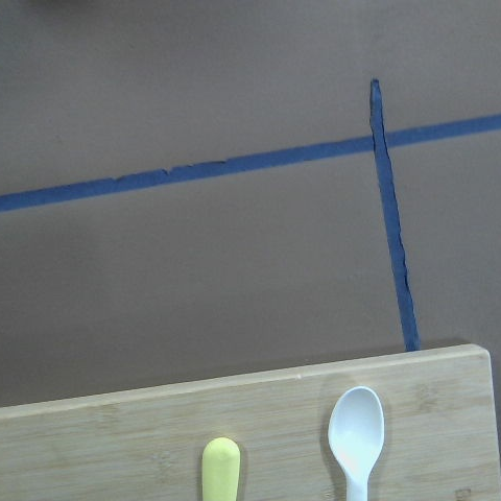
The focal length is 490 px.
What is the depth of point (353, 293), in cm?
31.0
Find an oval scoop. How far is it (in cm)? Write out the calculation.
Position in the image: (356, 433)
Endpoints: (343, 471), (370, 390)
Apparent size = sqrt((370 - 343)**2 + (471 - 390)**2) = 85 px
Physical size ~ 5.0 cm
Distance = focal length * physical size / apparent size = 490 * 5.0 / 85 = 28.8 cm
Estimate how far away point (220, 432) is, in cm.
29.1
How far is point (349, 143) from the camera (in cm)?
30.6
